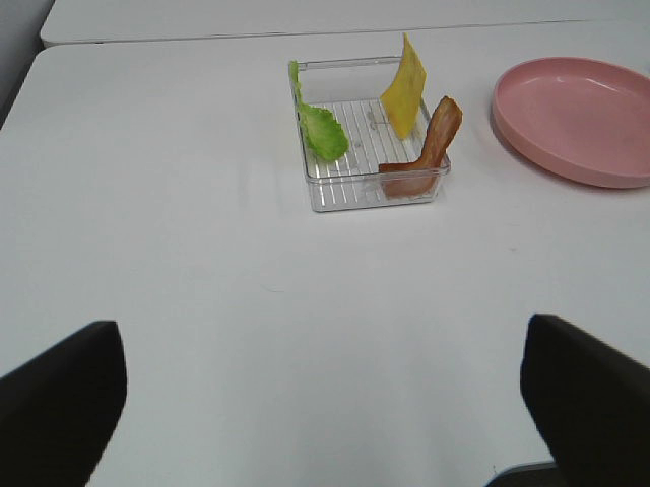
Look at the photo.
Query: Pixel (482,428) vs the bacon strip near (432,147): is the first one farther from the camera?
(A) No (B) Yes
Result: A
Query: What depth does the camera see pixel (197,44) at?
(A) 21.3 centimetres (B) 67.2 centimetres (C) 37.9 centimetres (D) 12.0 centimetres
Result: B
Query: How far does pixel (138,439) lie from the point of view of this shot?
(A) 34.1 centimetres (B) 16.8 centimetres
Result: A
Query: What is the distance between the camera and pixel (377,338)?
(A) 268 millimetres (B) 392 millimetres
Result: B
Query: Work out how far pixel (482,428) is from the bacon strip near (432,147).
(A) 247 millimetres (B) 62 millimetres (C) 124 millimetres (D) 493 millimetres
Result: A
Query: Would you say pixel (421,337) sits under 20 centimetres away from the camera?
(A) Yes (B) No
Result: B
